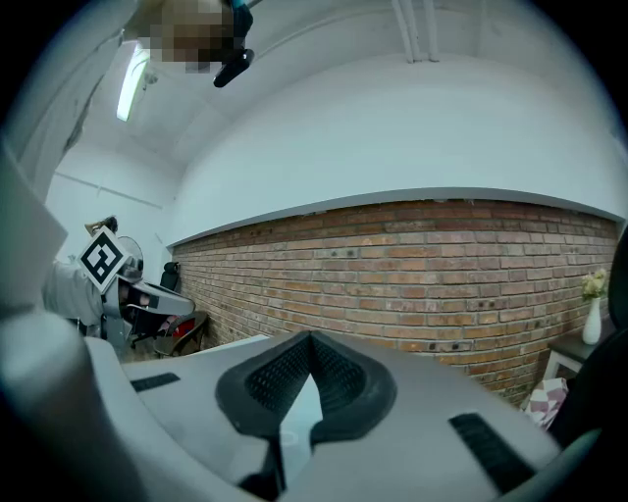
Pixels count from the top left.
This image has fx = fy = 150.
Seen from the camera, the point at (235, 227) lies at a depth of 117 cm.
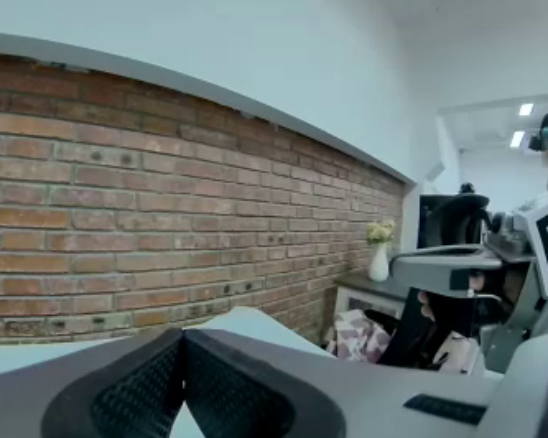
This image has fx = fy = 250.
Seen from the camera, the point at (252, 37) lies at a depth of 74 cm.
